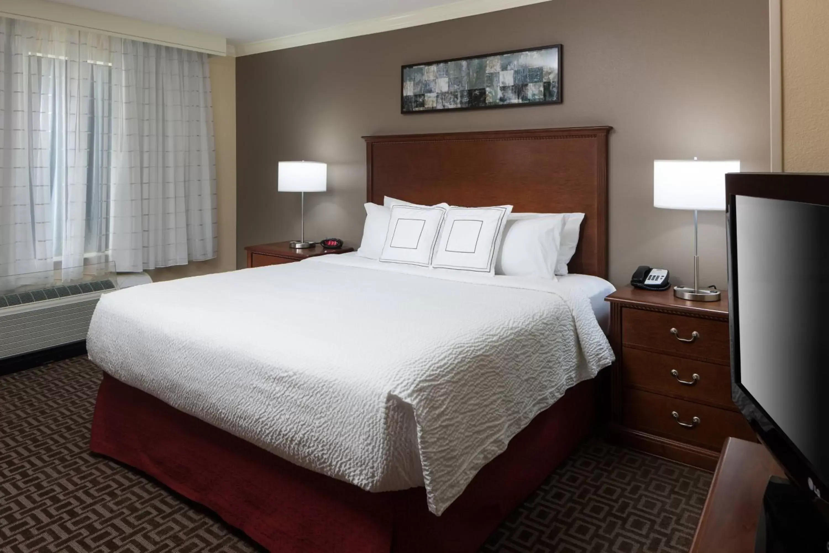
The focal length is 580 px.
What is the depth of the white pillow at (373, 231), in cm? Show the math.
Opposite edges: (378, 204), (370, 259)
Actual span across the line of sight ≈ 35.3 cm
Apparent span = sqrt((378 - 370)^2 + (259 - 204)^2) = 56 px
Depth = focal length * actual span / apparent span = 580 * 35.3 / 56 = 365.6 cm
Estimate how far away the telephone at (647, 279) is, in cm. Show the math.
Opposite edges: (631, 277), (670, 284)
Actual span across the line of sight ≈ 19.4 cm
Apparent span = sqrt((670 - 631)^2 + (284 - 277)^2) = 40 px
Depth = focal length * actual span / apparent span = 580 * 19.4 / 40 = 281.3 cm
